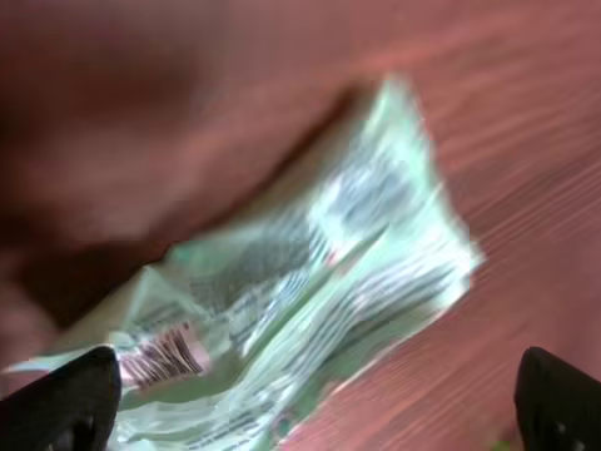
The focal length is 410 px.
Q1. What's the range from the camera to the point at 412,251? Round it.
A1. The camera sees the point at 412,251 at a depth of 16 cm.

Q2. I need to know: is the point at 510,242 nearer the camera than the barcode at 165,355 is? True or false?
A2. False

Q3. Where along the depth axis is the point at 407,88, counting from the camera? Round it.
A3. The point at 407,88 is at a depth of 14 cm.

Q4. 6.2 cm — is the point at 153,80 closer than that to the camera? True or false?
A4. False

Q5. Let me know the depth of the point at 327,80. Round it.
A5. The point at 327,80 appears at a camera distance of 12 cm.

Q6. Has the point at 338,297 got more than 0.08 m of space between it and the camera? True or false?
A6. True

